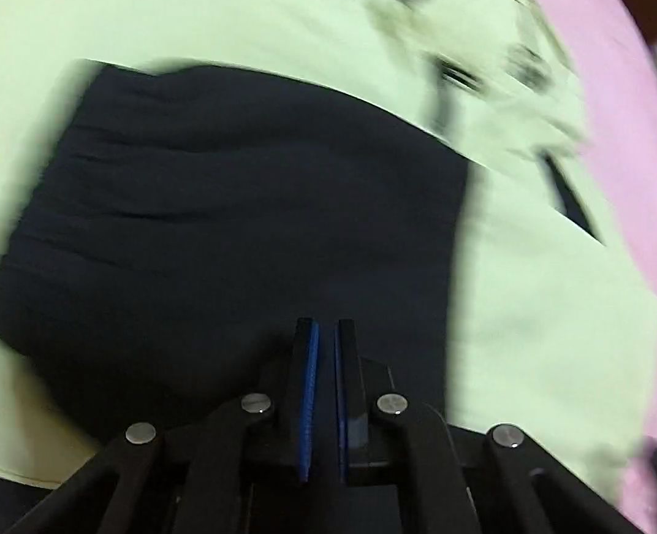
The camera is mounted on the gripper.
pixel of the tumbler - no tumbler visible
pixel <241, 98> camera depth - 5.8 inches
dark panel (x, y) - <228, 206>
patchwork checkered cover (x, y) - not visible
